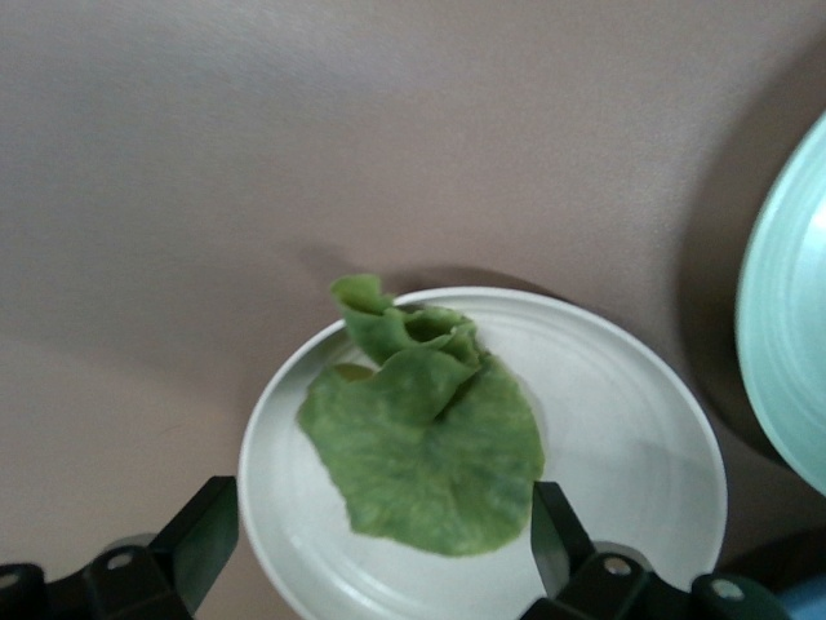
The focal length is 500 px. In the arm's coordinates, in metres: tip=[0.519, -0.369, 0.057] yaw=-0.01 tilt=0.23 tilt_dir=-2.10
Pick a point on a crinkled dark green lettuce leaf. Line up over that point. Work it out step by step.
Crinkled dark green lettuce leaf: pixel (423, 448)
Spot straight below the gripper: (404, 433)
Gap right in the picture ≈ 0.008 m
Gap up in the picture ≈ -0.008 m
Picture right, in the arm's axes = (cos(yaw), sin(yaw)) = (cos(-0.01), sin(-0.01)) = (1.000, -0.010)
Picture up, in the arm's axes = (-sin(yaw), cos(yaw)) = (0.010, 1.000)
Move = gap right · picture right + gap up · picture up = 0.008 · (1.000, -0.010) + (-0.008) · (0.010, 1.000) = (0.008, -0.008) m
Target = tip + move = (0.519, -0.369) + (0.008, -0.008) = (0.527, -0.377) m
Length of the move = √(0.008² + (-0.008)²) = 0.011 m
Already lined up (within 0.02 m)? 0.011 < 0.02, so yes
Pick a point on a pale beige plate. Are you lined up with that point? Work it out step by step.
Pale beige plate: pixel (620, 426)
Spot straight below the gripper: (404, 433)
Gap right in the picture ≈ 0.089 m
Gap up in the picture ≈ 0.002 m
Picture right, in the arm's axes = (cos(yaw), sin(yaw)) = (cos(-0.01), sin(-0.01)) = (1.000, -0.010)
Picture up, in the arm's axes = (-sin(yaw), cos(yaw)) = (0.010, 1.000)
Move = gap right · picture right + gap up · picture up = 0.089 · (1.000, -0.010) + 0.002 · (0.010, 1.000) = (0.089, 0.001) m
Target = tip + move = (0.519, -0.369) + (0.089, 0.001) = (0.608, -0.368) m
Length of the move = √(0.089² + 0.001²) = 0.089 m
Lined up (within 0.02 m)? 0.089 ≥ 0.02, so no
